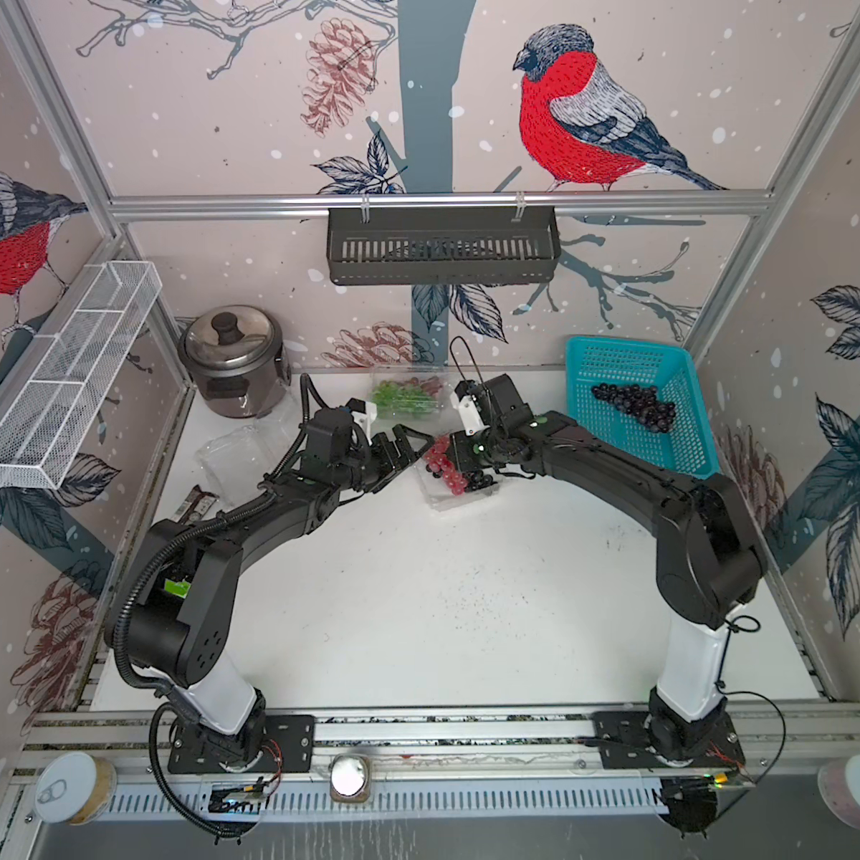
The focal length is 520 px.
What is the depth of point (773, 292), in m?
0.980
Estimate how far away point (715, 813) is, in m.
0.703
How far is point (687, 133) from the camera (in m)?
0.883
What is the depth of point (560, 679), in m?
0.814
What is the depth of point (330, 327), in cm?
119.4
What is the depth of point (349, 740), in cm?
76.0
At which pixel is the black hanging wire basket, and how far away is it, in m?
(390, 249), 1.083 m
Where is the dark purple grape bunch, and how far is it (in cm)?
(643, 402), 111.7 cm
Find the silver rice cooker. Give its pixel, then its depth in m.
(236, 359), 1.018 m
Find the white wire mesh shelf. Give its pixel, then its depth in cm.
(31, 438), 72.1 cm
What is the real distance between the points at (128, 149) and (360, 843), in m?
1.119
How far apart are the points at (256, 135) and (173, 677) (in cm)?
82.8
